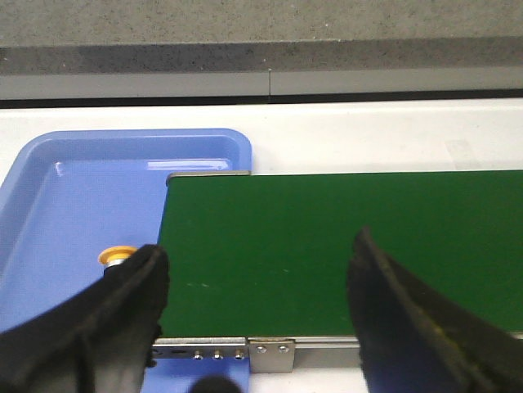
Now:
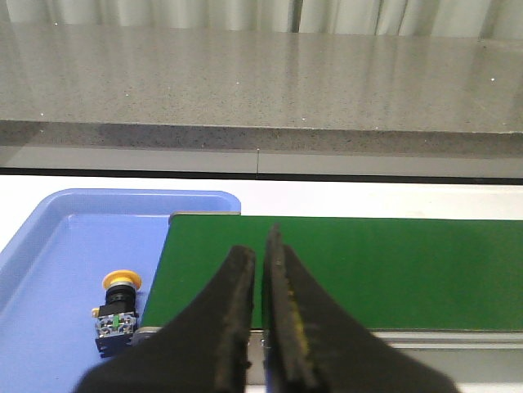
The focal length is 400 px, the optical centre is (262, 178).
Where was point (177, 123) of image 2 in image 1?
[167, 41]
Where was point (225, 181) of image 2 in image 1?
[230, 109]
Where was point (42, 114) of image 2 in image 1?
[2, 36]
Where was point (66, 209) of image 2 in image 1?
[51, 157]
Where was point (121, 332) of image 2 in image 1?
hidden
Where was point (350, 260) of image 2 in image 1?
[386, 236]
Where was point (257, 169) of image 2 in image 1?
[270, 92]
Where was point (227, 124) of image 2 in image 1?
[230, 39]
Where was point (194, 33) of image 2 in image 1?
out of view
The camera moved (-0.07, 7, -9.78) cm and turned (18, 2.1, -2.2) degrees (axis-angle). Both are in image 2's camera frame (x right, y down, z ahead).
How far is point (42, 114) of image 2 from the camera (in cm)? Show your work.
Same point in image 1: (2, 36)
Lens distortion: small
Corrected for the turn = (2, 36) rotated by (-18, -2.1, 2.2) degrees = (1, 156)
Shift in y = 156 - 114 = 42 px
Pixels from centre = 156 - 178 = -22 px
Depth = (focal length * move down - pixels from centre * move ahead) / shift = (400 * 7 - (-22) * (-9.78)) / 42 = (2800 - 215.16) / 42 = 2584.84 / 42 = 61.5 cm
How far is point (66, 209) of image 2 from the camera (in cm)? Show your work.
Same point in image 1: (51, 157)
Lens distortion: small
Corrected for the turn = (51, 157) rotated by (-18, -2.1, 2.2) degrees = (23, 277)
Shift in y = 277 - 209 = 68 px
Pixels from centre = 277 - 178 = 99 px
Depth = (focal length * move down - pixels from centre * move ahead) / shift = (400 * 7 - 99 * (-9.78)) / 68 = (2800 - (-968.22)) / 68 = 3768.22 / 68 = 55.4 cm
